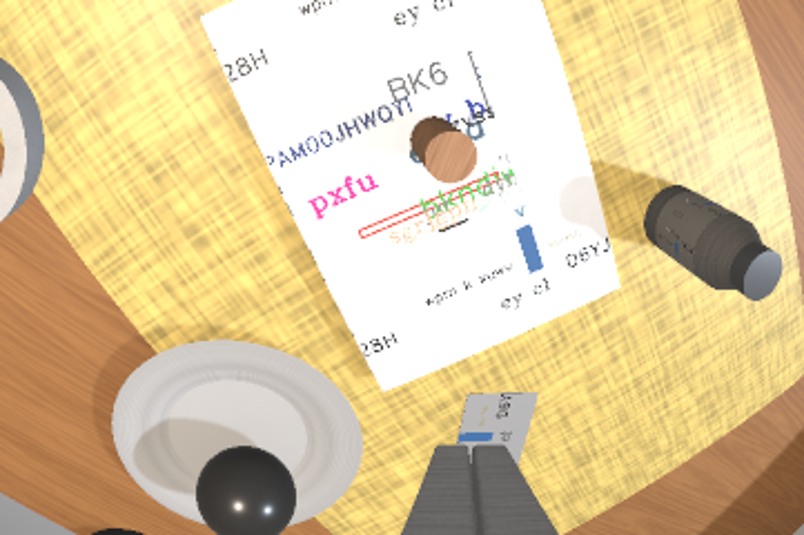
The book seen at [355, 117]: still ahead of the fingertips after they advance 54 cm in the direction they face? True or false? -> false
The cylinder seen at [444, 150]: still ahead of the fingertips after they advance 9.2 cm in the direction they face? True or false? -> true
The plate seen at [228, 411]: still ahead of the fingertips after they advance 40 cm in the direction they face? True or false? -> false
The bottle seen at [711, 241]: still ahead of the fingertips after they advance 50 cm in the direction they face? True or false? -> false
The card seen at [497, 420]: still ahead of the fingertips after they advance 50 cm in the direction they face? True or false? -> false
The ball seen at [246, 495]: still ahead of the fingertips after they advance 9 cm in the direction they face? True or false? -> true
